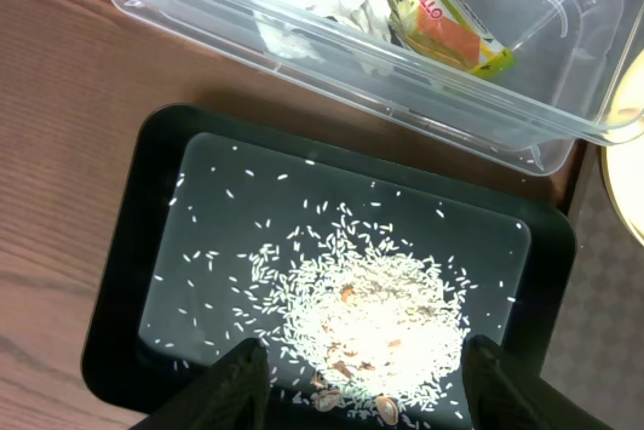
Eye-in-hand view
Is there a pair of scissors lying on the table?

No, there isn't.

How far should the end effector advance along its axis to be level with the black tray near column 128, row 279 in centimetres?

14.2 cm

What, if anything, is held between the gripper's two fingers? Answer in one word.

Nothing

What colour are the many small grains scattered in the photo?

White

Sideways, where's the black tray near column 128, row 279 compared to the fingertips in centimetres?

Left: 15.3 cm

